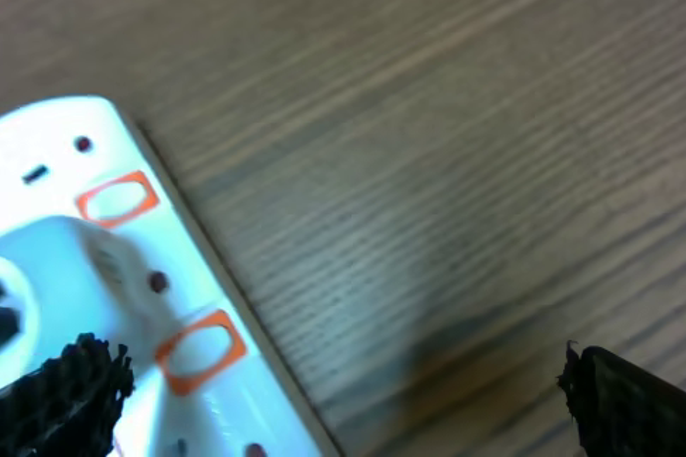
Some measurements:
Sideways move to line up with the white plug at <21, 281>, please. [millimetres] No need to be exact. Digits only. Positive means left.
72
How far off are the gripper fingertips from the orange-rimmed switches at <195, 349> in millimetres? No need to be exact. Digits only.
55
How much up-down offset separates the white plug at <21, 281> from the TCP's approach line in the tool frame in millimetres? No need to be exact. Digits only. Use signs: + is down.
-14
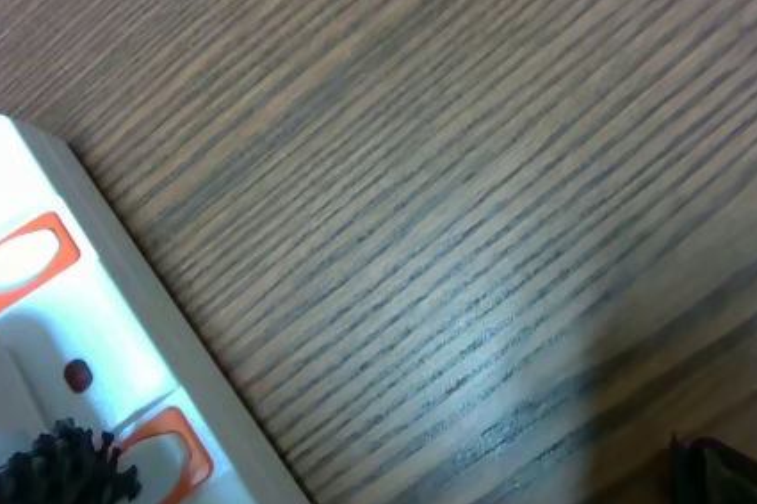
Sideways move to line up with the orange-rimmed switch at <145, 460>, please. [millimetres] No need to be exact. Digits only. Positive means left.
48
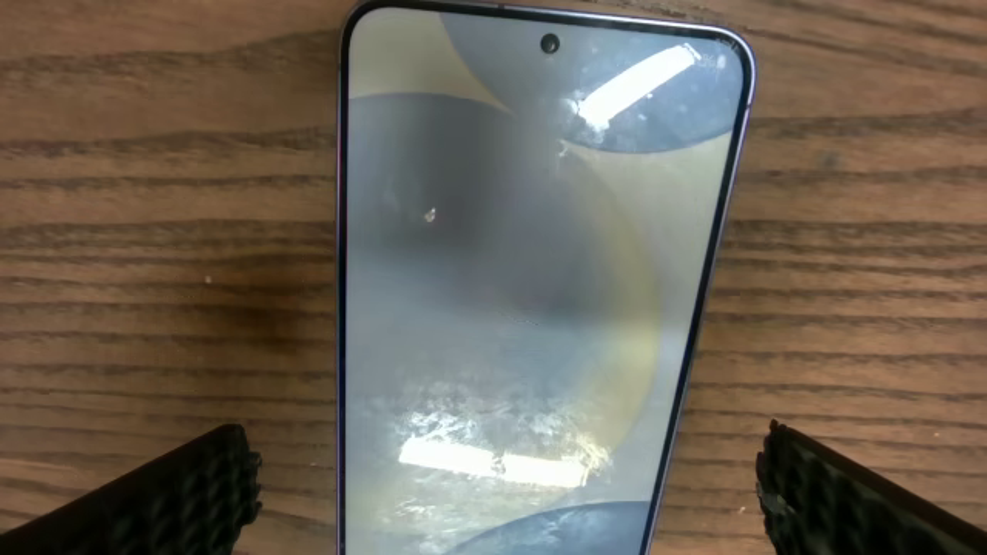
Sideways move to line up with the phone at <531, 293>, please. [millimetres] No need to be exact. Digits only. Positive means left.
-9
